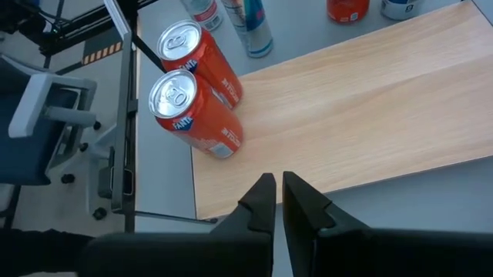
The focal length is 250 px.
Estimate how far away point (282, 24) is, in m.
0.447
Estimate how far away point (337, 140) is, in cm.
30.0
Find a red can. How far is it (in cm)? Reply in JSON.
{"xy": [189, 51], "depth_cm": 25.8}
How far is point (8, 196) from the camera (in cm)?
171.0
